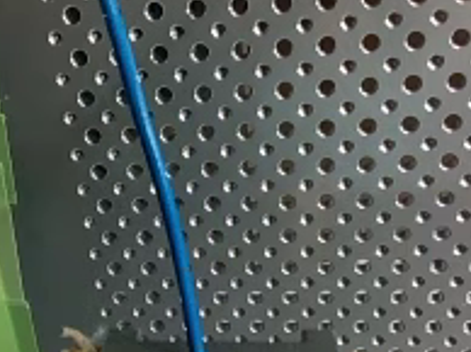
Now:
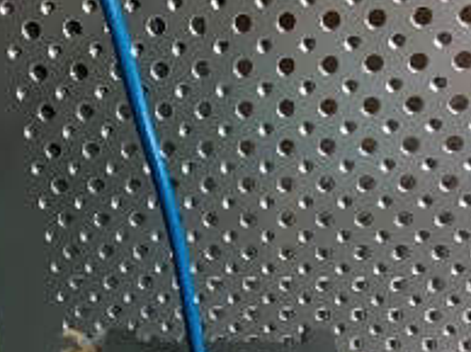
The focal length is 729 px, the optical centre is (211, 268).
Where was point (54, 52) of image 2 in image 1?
[101, 78]
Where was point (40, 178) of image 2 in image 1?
[85, 199]
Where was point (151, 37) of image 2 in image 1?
[195, 63]
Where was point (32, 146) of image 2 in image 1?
[79, 169]
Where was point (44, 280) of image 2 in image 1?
[89, 296]
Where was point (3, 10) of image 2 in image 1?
[52, 40]
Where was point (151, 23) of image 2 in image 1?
[195, 49]
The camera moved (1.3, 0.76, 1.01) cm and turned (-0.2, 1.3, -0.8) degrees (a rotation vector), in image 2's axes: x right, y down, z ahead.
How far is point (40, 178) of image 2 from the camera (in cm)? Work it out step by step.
Match in image 1: (85, 199)
Lens distortion: small
Without the rotation = (85, 199) rotated by (0.2, -1.3, 0.8) degrees = (69, 194)
Disparity in x = 69 - 40 = 29 px
Pixels from centre = 69 - 211 = -142 px
Depth = (focal length × move right - pixels from centre × move ahead) / disparity = (729 × 1.3 - (-142) × 1.01) / 29 = (947.7 - (-143.42)) / 29 = 1091.12 / 29 = 37.6 cm
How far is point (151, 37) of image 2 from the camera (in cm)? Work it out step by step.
Match in image 1: (195, 63)
Lens distortion: small
Without the rotation = (195, 63) rotated by (0.2, -1.3, 0.8) degrees = (181, 60)
Disparity in x = 181 - 151 = 30 px
Pixels from centre = 181 - 211 = -30 px
Depth = (focal length × move right - pixels from centre × move ahead) / disparity = (729 × 1.3 - (-30) × 1.01) / 30 = (947.7 - (-30.3)) / 30 = 978 / 30 = 32.6 cm
